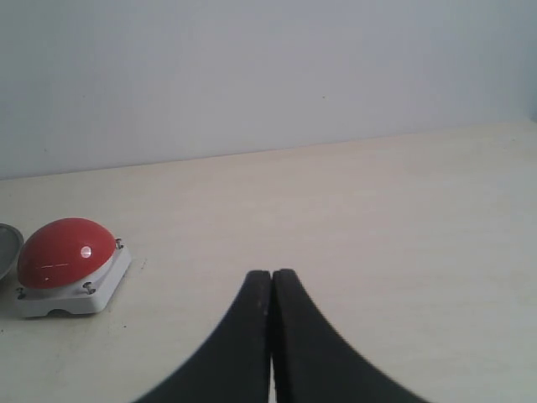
Query: left shift needed to align gripper with the red button @ (70,248)?
Result: yes
Query: Is the gripper going to be short of the red button @ (70,248) even after moving 19 cm in the direction it points?
Result: yes
